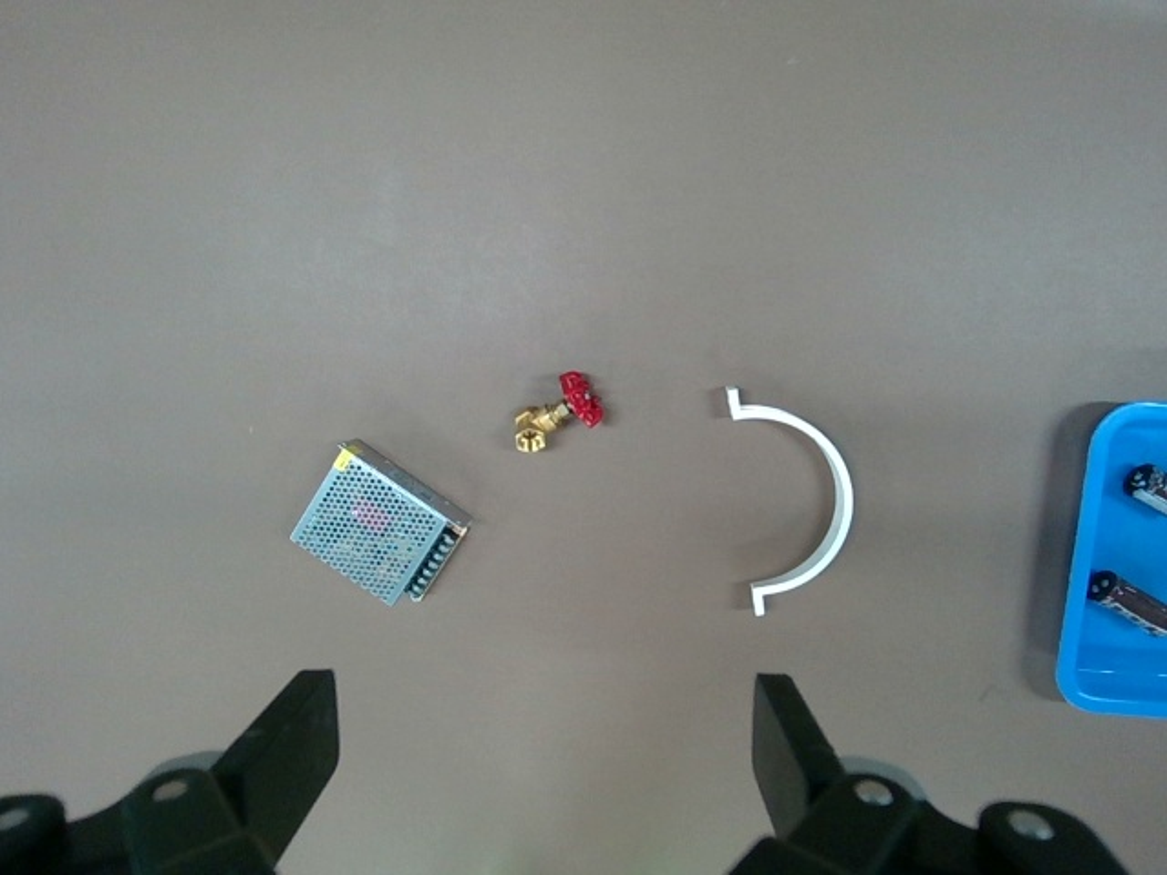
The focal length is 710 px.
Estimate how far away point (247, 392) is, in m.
0.642
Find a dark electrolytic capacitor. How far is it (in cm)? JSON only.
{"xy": [1107, 587], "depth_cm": 58.3}
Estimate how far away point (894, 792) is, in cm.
10.4
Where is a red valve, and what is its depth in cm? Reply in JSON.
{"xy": [586, 405], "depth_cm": 57.4}
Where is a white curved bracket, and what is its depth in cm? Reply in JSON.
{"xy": [825, 555], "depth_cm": 59.8}
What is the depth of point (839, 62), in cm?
55.6
